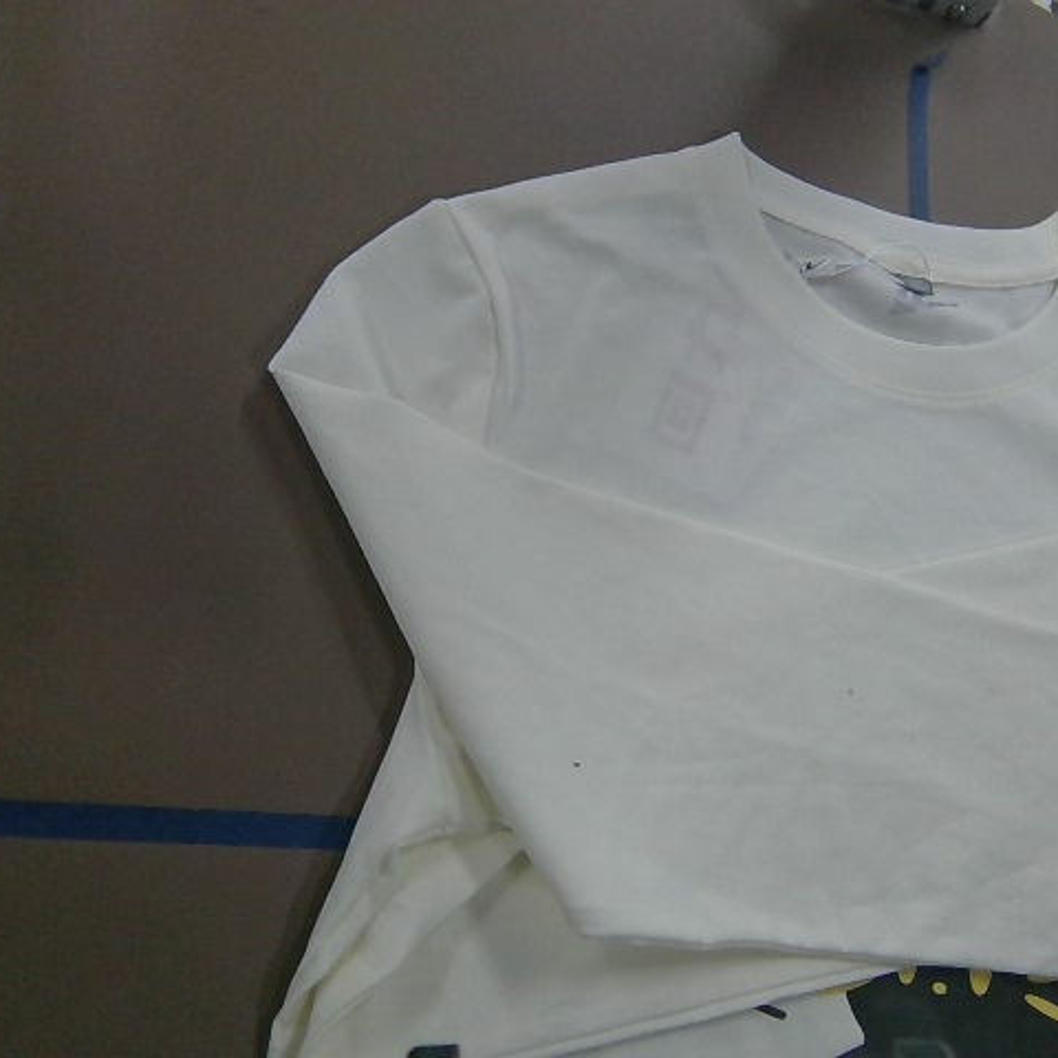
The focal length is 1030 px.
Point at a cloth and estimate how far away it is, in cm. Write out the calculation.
Location: (836, 552)
Endpoints: (790, 177), (790, 997)
Size in pixels = 997 - 177 = 820 px
True size ≈ 31.4 cm
Depth = focal length × true size / size in pixels = 1030 × 31.4 / 820 = 39.4 cm
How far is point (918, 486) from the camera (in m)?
0.410
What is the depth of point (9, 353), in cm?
31.6
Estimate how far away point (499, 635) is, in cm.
34.1
